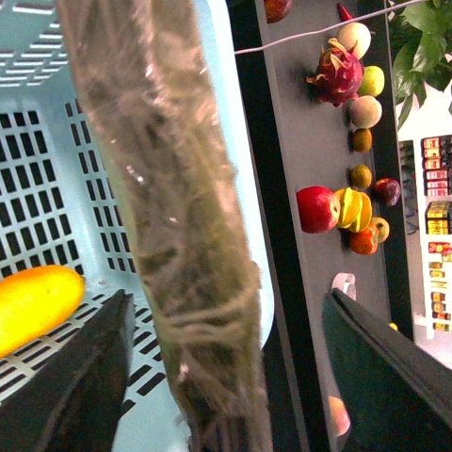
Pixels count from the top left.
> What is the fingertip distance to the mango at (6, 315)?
24.4cm
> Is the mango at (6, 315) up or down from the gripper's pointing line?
down
